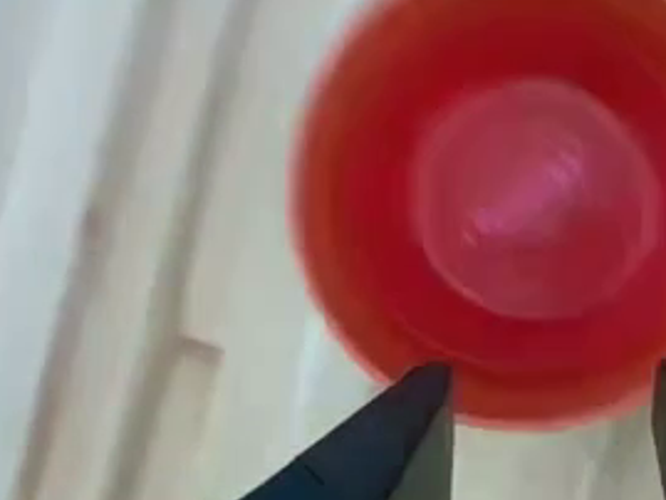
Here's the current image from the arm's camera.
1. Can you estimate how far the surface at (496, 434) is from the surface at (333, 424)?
3.0 inches
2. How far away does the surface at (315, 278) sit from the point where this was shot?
10.6 inches
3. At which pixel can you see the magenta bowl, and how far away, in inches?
(533, 206), 11.8 inches
